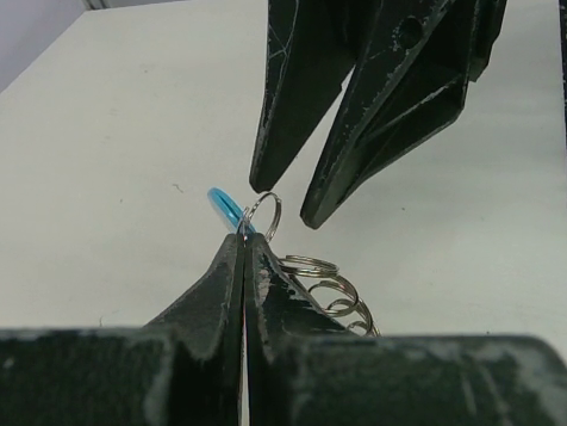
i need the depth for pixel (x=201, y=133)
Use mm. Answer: Approximately 468 millimeters.
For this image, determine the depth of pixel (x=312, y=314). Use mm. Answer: Its depth is about 87 millimeters.
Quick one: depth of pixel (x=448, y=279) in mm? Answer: Roughly 310 millimeters.
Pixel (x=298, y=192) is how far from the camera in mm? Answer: It's roughly 386 millimeters from the lens.
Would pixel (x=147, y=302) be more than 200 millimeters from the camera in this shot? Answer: Yes
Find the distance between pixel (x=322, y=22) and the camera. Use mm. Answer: The camera is 165 millimeters from pixel (x=322, y=22).
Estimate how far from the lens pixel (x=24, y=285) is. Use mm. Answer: Looks like 391 millimeters.
